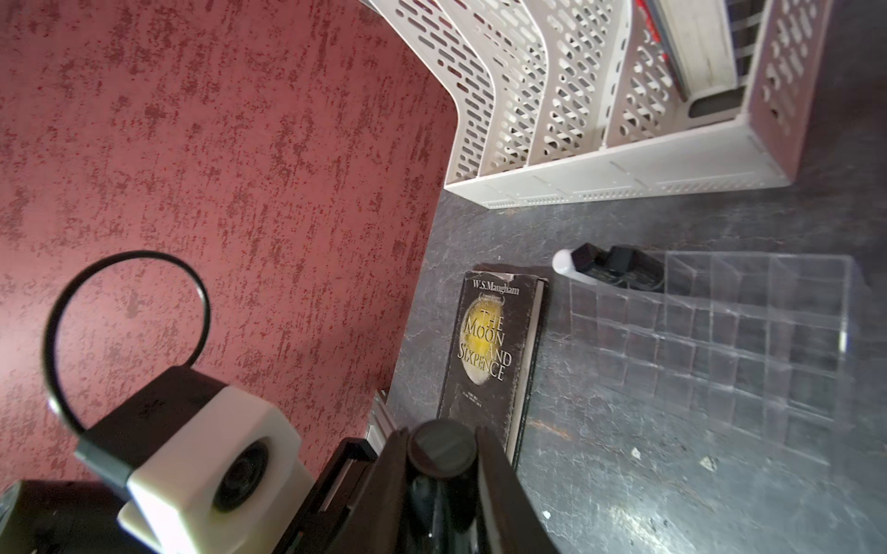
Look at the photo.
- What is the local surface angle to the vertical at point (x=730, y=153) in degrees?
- ~0°.
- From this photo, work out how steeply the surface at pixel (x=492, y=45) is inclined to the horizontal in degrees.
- ~90°.
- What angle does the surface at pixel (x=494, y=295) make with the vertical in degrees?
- ~87°.
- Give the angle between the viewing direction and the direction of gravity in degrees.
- ~59°.
